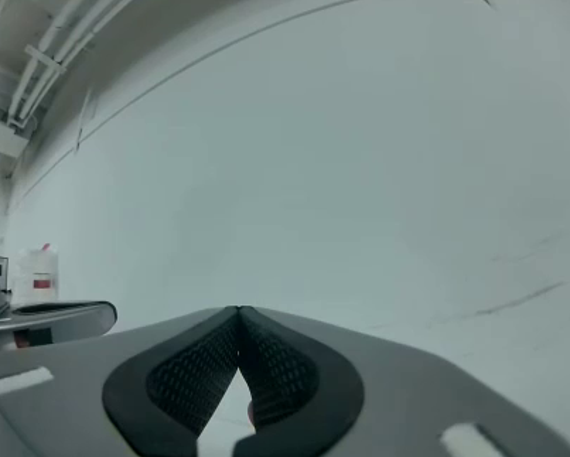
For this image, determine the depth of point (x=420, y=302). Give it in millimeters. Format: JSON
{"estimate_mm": 447}
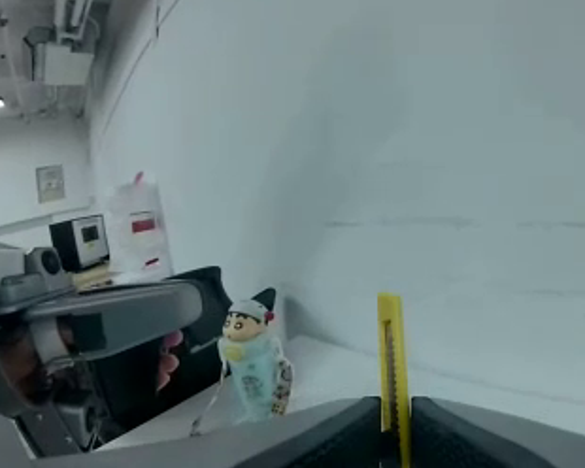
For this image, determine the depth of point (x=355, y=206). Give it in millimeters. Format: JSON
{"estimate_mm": 563}
